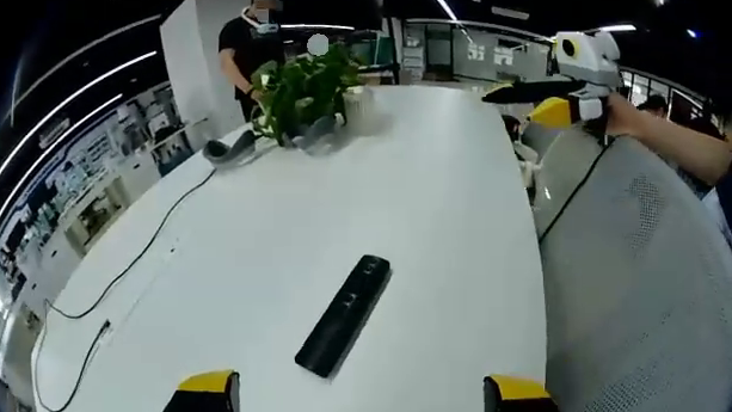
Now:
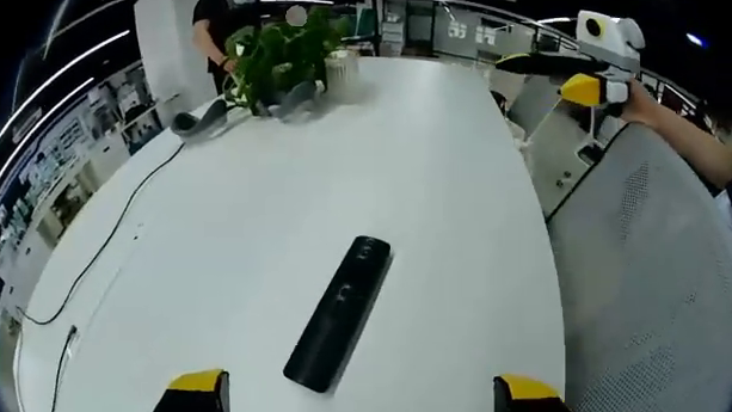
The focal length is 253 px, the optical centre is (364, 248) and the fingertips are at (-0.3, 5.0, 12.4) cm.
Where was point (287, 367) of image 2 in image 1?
[298, 354]
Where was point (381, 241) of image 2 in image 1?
[382, 259]
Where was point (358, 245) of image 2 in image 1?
[363, 262]
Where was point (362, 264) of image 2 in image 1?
[366, 277]
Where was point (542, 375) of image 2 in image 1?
[534, 376]
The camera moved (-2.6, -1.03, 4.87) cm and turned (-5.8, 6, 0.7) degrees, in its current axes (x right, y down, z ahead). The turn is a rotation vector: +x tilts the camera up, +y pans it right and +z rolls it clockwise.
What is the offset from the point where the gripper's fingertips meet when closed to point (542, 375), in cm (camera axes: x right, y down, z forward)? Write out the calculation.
Same point in image 1: (534, 376)
Lens distortion: too large to triangulate
Estimated depth: about 17.4 cm
Right of the camera: about 17.0 cm
Down from the camera: about 12.1 cm
Offset = (right, down, depth) - fingertips = (17.0, 12.1, 17.4) - (-0.3, 5.0, 12.4) = (17.3, 7.1, 5.0) cm
Would closing now pinch that exact spot? no
